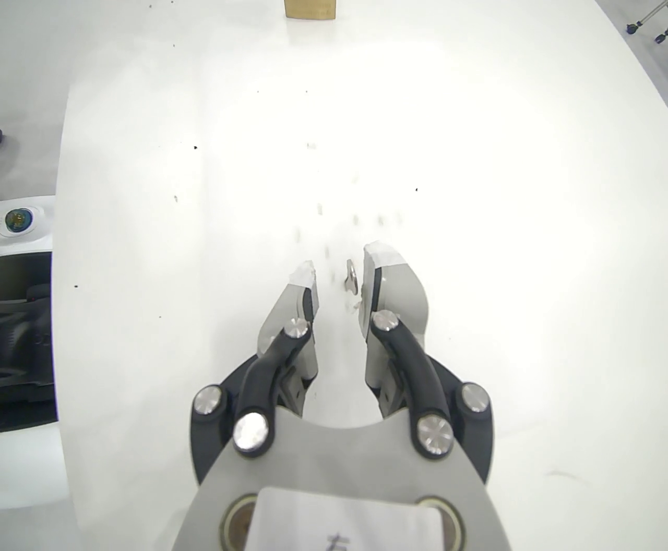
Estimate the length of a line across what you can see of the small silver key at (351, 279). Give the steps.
Real span ≈ 2.0 cm
Edge pixels: (351, 259), (351, 291)
Span in pixels = 291 - 259 = 32 px
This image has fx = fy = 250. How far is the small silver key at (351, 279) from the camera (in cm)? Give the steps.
Depth = focal length × real span / span in pixels = 250 × 2.0 / 32 = 15.6 cm
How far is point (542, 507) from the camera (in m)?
0.136
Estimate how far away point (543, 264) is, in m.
0.168
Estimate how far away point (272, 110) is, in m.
0.178
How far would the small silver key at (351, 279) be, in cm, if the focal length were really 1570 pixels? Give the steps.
Depth = focal length × real span / span in pixels = 1570 × 2.0 / 32 = 98.1 cm
